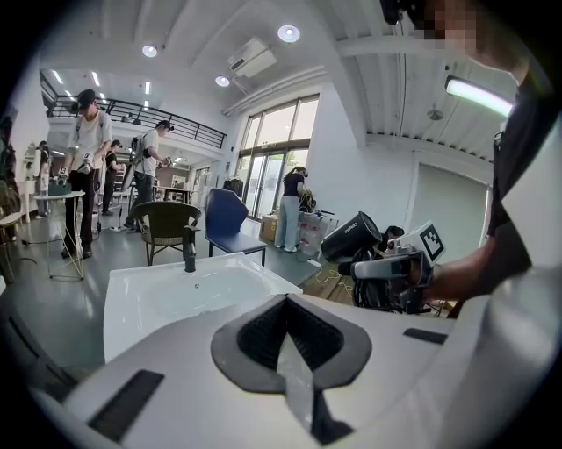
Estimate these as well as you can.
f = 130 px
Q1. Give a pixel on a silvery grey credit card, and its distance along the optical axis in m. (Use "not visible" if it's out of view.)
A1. not visible

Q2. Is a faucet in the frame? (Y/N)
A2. Y.

